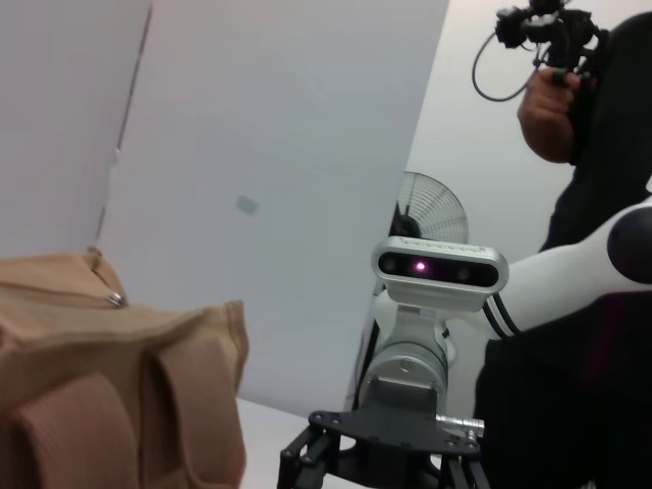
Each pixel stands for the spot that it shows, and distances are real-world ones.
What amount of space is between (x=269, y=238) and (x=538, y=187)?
2.158 metres

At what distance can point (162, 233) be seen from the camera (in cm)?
89.0

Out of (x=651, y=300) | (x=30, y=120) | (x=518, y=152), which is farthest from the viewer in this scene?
(x=518, y=152)

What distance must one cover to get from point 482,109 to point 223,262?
7.205 feet

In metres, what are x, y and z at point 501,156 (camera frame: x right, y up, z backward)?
(0.810, 0.404, -2.771)

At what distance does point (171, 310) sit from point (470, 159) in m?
2.160

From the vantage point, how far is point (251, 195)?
0.872 metres

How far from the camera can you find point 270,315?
0.862m

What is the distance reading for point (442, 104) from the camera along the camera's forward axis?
2.819 metres

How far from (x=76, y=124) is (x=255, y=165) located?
23.4 centimetres

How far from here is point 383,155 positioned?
2.773 feet

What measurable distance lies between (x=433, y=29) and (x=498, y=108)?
206.6cm

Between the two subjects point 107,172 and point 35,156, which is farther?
point 107,172

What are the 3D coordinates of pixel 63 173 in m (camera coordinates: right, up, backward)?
(-0.321, 0.092, -0.786)

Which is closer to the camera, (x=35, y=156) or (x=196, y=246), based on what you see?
(x=35, y=156)

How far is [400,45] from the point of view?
0.846 metres

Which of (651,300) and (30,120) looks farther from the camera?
(651,300)

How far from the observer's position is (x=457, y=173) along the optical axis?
2800mm

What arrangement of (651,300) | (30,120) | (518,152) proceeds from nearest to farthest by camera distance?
(30,120) → (651,300) → (518,152)

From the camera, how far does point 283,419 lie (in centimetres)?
82.1

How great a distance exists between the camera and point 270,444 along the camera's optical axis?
2.381 ft

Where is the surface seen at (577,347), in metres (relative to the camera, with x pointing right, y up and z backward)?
(0.352, -0.138, -0.856)

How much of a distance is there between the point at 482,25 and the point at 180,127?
2222 millimetres
